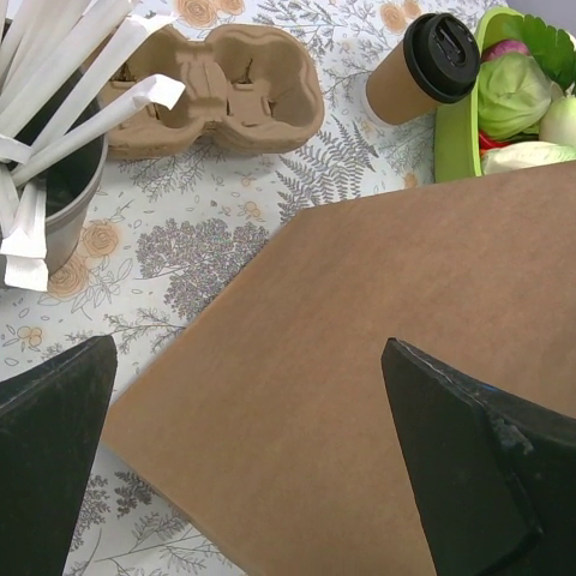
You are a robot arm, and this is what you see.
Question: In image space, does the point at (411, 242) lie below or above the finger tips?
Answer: In the image, the point at (411, 242) is above the finger tips.

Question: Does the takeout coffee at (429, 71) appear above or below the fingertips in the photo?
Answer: In the photo, the takeout coffee at (429, 71) is above the fingertips.

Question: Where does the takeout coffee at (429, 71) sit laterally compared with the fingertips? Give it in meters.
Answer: Roughly 0.163 metres right for the takeout coffee at (429, 71).

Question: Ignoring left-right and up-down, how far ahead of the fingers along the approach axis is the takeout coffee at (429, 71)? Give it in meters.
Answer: About 0.357 metres, forward only.

